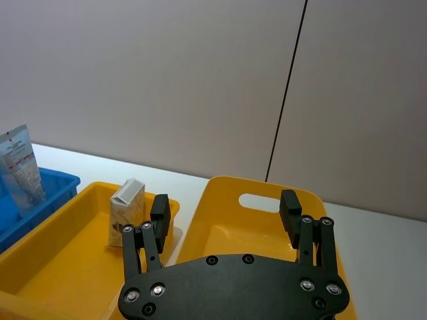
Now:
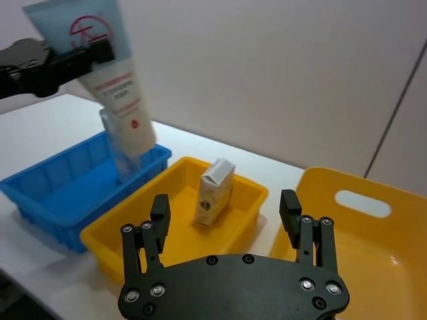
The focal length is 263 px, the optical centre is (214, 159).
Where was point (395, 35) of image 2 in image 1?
[266, 63]
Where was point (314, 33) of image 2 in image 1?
[205, 61]
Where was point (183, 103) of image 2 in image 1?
[90, 128]
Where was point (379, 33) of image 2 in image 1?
[254, 61]
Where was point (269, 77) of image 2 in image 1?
[171, 99]
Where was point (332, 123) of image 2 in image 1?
[231, 137]
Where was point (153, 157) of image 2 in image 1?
[59, 186]
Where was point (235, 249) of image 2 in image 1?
hidden
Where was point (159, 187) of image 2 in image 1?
[67, 215]
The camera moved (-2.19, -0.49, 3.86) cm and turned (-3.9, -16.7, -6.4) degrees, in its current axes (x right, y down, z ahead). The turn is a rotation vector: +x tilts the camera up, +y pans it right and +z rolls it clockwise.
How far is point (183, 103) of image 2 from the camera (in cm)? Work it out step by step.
Match in image 1: (90, 128)
Lens distortion: small
Corrected for the turn = (90, 128) rotated by (3.9, 16.7, 6.4) degrees = (178, 104)
Disparity in x = 178 - 183 = -5 px, too small to triangulate
Depth ≈ 70.5 cm
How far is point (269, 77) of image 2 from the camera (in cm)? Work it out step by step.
Match in image 1: (171, 99)
Lens distortion: small
Corrected for the turn = (171, 99) rotated by (3.9, 16.7, 6.4) degrees = (256, 80)
Disparity in x = 256 - 269 = -13 px
Pixels from centre = 256 - 214 = 42 px
Depth = (focal length * move right - pixels from centre * move ahead) / disparity = (263 * (-2.19) - 42 * 3.86) / (-13) = (-575.97 - 162.12) / (-13) = -738.09 / (-13) = 56.8 cm
